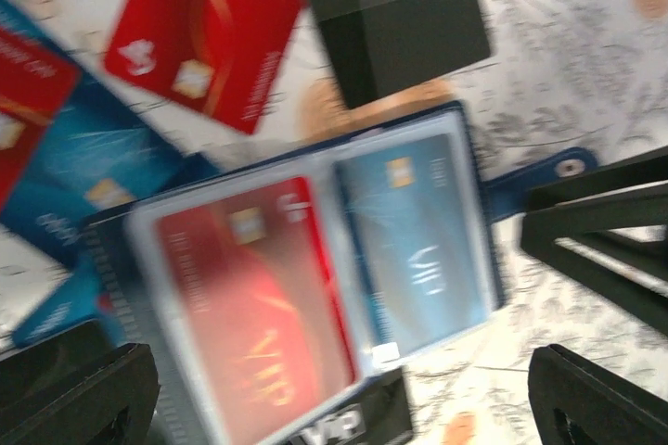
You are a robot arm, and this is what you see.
(1) If the robot finishes with the large red VIP card at (243, 247) and moves on to the blue VIP credit card at (402, 190), is its sideways motion in the image to the left or right?
Solution: right
(2) If this image were shown on a transparent display and viewed from its front, is the large red VIP card at (243, 247) to the right or left of the blue VIP credit card at (402, 190)?
Solution: left
